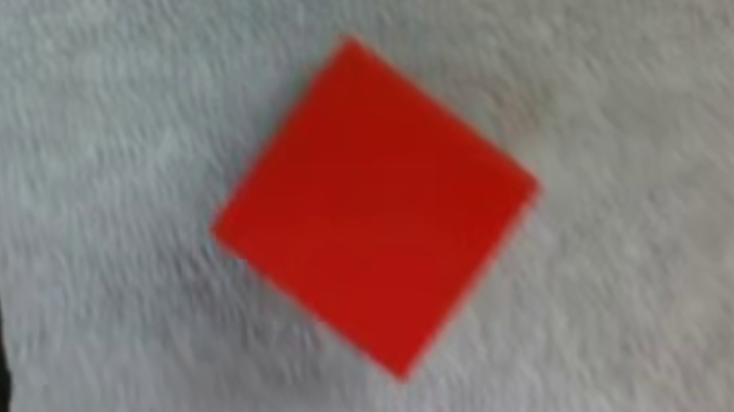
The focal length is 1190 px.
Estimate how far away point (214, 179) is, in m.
0.232
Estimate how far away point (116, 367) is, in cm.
23.1
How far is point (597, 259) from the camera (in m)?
0.232
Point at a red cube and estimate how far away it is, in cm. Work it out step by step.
Location: (373, 205)
Opposite edges: (277, 134), (473, 281)
Apparent span = sqrt((473 - 277)^2 + (281 - 134)^2) = 245 px
Actual span ≈ 4.0 cm
Depth = focal length * actual span / apparent span = 1190 * 4.0 / 245 = 19.4 cm
